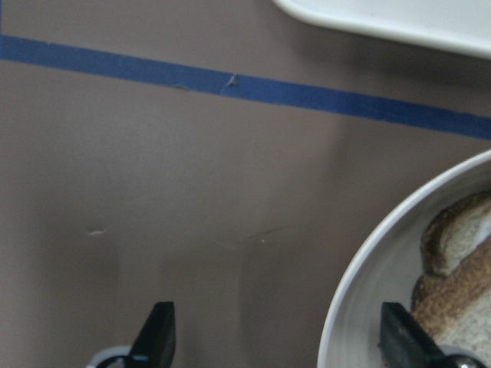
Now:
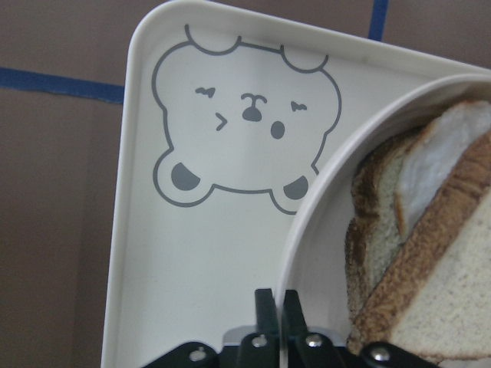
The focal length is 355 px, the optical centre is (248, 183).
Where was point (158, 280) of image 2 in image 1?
out of view
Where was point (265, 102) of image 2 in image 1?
out of view
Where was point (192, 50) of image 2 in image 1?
out of view
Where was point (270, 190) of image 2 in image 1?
out of view
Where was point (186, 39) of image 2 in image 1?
out of view
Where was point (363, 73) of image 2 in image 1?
out of view
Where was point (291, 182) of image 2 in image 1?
out of view
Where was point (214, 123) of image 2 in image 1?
out of view
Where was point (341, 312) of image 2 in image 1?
out of view
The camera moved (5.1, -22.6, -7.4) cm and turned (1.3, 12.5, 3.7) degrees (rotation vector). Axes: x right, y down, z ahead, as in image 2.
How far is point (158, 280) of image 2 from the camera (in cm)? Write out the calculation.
Match in image 1: out of view, so can't triangulate
Depth: about 20.9 cm
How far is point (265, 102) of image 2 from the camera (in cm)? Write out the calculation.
Match in image 1: out of view, so can't triangulate
Depth: about 21.2 cm
